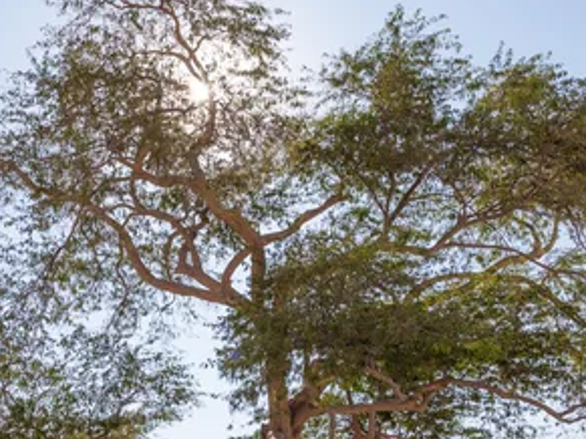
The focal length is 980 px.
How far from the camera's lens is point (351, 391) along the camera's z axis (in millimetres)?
18915

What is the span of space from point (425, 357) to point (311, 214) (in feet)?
17.0

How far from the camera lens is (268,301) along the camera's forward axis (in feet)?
57.8

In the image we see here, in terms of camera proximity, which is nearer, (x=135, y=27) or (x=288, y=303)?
(x=288, y=303)

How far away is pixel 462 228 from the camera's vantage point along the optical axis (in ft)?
64.1

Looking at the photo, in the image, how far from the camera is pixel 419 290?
56.0ft

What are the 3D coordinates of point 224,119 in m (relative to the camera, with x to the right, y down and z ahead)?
(-1.34, -1.94, 19.01)

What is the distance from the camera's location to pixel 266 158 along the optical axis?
759 inches

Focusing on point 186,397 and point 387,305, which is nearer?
point 387,305

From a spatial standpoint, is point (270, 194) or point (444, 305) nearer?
point (444, 305)

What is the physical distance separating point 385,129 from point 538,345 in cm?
477

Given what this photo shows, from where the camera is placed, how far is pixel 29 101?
18.4 m

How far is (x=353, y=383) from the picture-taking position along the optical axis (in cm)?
1671

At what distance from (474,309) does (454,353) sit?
6.41 ft

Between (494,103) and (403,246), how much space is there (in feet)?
10.3

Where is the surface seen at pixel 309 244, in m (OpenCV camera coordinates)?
(0.28, 0.45, 17.77)

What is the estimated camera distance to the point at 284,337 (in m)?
15.3

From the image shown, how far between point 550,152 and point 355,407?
5.70 metres

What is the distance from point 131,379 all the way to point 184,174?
4.27m

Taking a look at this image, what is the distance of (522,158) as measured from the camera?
58.1 feet

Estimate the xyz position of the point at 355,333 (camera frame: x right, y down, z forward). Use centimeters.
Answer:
(94, 173, 1503)
